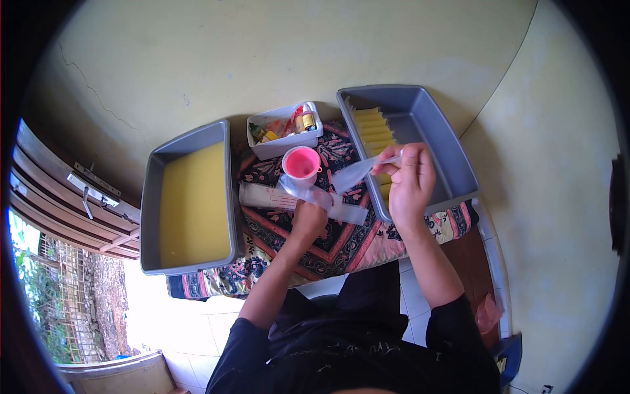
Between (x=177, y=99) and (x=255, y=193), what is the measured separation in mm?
340

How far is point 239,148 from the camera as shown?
56.6 cm

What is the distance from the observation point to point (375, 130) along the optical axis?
51.2cm

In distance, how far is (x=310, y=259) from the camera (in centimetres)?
47.2

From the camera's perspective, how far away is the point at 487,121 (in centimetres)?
65.2

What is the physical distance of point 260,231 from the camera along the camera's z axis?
19.45 inches

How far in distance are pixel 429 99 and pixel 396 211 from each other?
47.5cm

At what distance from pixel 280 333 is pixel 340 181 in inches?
17.67

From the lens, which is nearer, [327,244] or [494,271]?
[327,244]

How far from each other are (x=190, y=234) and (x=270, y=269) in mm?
237

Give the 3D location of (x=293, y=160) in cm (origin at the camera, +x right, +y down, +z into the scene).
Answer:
(-5.9, -10.7, 48.3)

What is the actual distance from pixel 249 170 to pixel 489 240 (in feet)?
4.023

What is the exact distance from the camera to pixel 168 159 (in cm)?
51.8

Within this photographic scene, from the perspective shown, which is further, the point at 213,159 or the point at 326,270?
the point at 213,159

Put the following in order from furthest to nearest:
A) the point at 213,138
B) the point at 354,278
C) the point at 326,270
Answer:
the point at 354,278
the point at 213,138
the point at 326,270

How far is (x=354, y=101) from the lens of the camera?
505 millimetres

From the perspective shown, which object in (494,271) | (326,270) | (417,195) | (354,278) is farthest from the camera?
(494,271)

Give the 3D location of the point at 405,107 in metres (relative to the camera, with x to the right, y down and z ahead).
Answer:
(0.293, -0.325, 0.570)

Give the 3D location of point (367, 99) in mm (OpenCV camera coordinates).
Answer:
(144, -306, 514)

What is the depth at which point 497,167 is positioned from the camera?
2.238 ft

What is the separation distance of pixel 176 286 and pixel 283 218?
38.9 centimetres

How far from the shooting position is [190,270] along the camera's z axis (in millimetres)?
344

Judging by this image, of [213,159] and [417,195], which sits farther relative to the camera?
[213,159]
